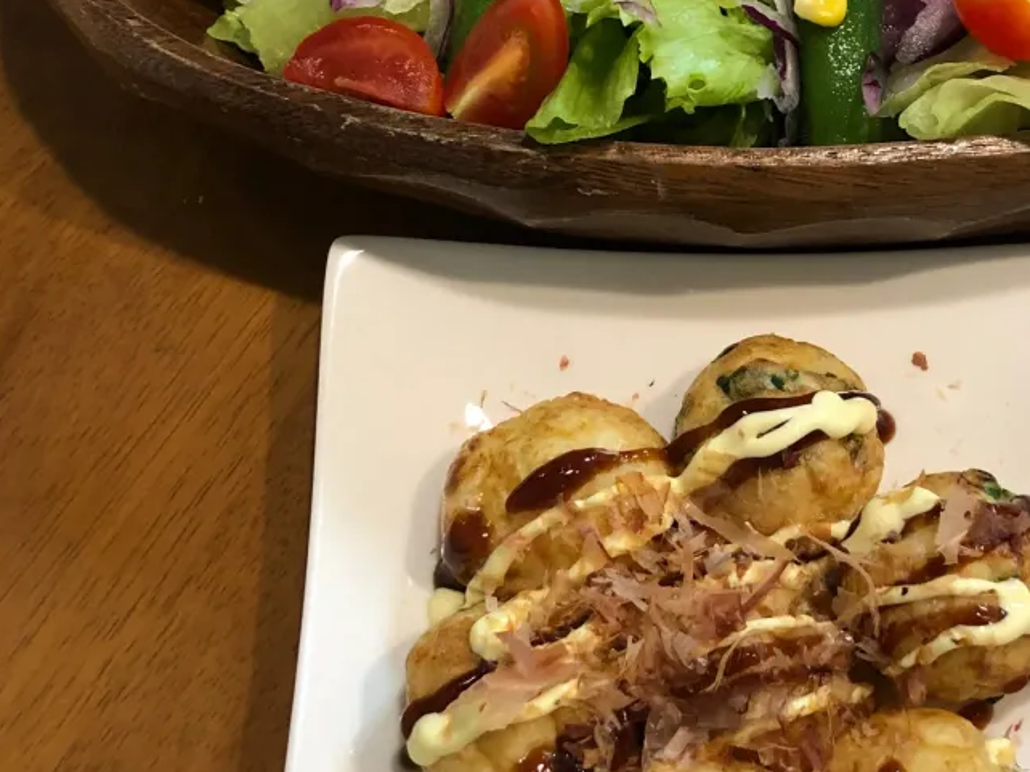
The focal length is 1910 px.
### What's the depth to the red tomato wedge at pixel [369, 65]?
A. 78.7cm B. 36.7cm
B. 36.7cm

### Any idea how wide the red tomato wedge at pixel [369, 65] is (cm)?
1.6cm.

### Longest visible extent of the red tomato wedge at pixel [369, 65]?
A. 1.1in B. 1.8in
A. 1.1in

